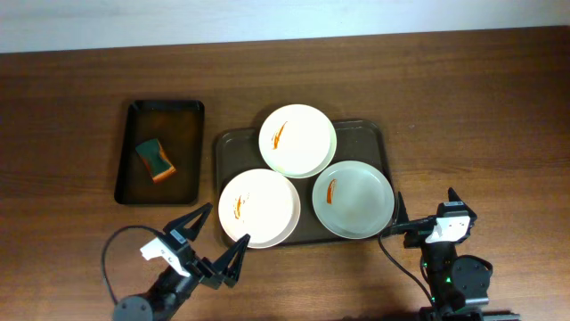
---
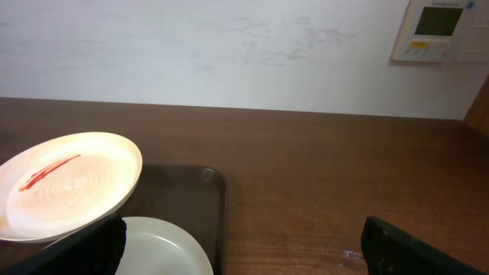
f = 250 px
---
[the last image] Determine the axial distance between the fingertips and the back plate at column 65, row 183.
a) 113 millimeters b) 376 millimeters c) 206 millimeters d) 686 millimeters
c
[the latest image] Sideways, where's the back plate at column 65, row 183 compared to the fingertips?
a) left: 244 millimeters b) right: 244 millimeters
a
